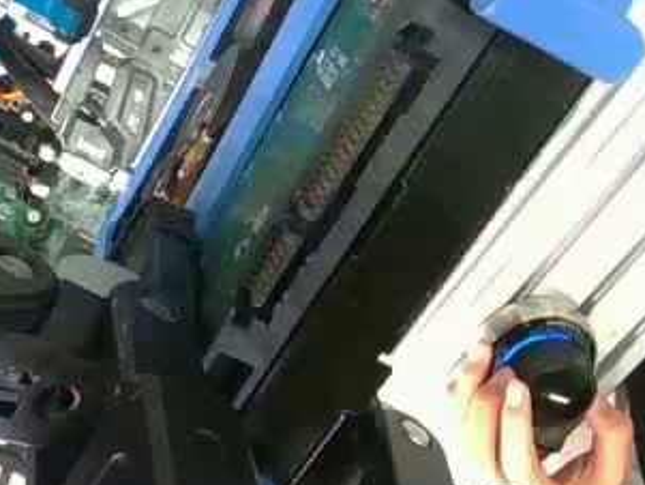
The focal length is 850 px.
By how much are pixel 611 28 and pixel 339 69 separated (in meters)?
0.036

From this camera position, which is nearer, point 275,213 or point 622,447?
point 275,213

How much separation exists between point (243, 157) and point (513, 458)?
0.400m

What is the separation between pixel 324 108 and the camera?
120 mm

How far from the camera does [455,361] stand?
551mm

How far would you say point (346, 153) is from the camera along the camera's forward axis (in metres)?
0.113

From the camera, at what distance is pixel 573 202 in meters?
0.514

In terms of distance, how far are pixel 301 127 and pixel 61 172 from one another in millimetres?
347

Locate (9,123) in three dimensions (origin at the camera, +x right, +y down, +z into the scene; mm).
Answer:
(-157, -61, 419)

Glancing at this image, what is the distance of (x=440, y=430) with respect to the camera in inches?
21.41

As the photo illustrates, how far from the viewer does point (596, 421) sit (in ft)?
1.731

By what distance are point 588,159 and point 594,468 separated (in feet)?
0.622

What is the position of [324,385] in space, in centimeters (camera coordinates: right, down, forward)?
(0.0, 2.0, 12.1)

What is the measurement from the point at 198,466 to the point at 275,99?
0.073m

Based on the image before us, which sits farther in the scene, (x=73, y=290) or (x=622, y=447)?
(x=622, y=447)

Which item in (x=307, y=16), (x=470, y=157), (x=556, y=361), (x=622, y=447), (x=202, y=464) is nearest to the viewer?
(x=202, y=464)

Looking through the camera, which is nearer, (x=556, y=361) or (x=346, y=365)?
(x=346, y=365)

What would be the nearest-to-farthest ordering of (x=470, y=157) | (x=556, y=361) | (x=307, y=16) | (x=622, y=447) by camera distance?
1. (x=470, y=157)
2. (x=307, y=16)
3. (x=556, y=361)
4. (x=622, y=447)

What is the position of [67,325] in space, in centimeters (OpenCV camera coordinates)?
(-3.4, 1.1, 11.1)

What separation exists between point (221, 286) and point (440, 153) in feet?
0.131

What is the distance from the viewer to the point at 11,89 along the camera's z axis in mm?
396

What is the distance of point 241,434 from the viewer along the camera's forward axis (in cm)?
9.1

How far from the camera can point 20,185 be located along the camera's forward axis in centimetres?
43.3
